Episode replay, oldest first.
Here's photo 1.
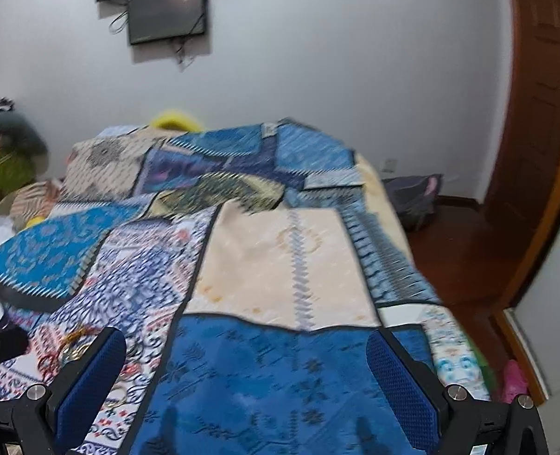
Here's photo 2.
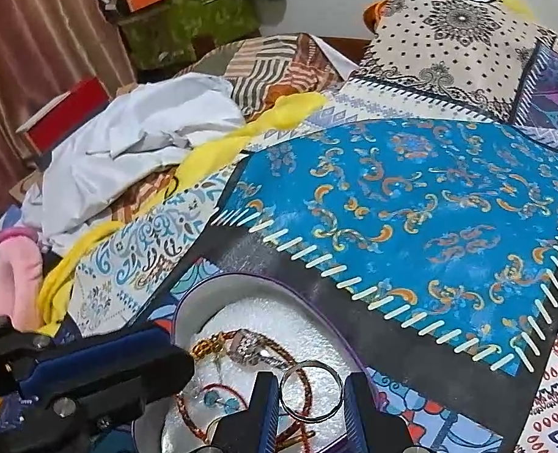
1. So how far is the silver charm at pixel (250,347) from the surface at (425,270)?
4 inches
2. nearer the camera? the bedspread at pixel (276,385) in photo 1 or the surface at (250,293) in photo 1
the bedspread at pixel (276,385) in photo 1
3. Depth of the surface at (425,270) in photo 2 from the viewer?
8 inches
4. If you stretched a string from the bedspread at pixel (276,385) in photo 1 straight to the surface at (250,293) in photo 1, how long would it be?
4 inches
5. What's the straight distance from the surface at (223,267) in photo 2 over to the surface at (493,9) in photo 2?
21 inches
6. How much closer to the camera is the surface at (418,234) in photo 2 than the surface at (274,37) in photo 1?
39 inches
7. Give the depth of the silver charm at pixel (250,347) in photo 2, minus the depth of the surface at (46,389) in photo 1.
4 inches
